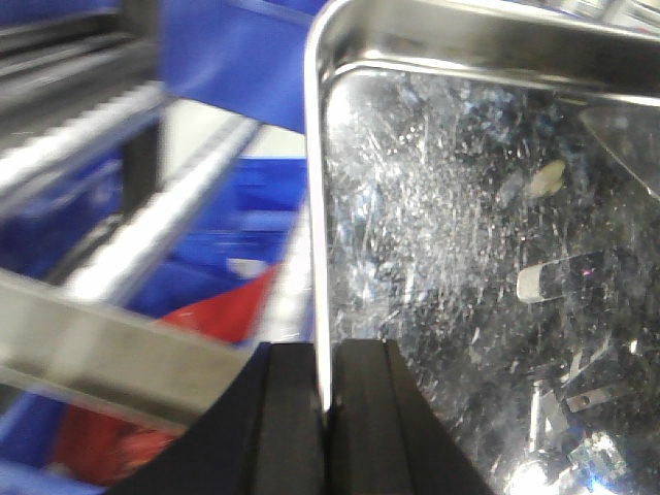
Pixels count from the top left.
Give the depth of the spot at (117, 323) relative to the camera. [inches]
13 inches.
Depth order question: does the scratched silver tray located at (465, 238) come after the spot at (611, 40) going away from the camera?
No.
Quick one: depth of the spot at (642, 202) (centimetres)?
22 centimetres.
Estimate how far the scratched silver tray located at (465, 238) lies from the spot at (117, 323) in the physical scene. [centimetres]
25 centimetres.
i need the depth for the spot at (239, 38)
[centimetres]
67 centimetres.
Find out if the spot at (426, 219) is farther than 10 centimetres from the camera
Yes.
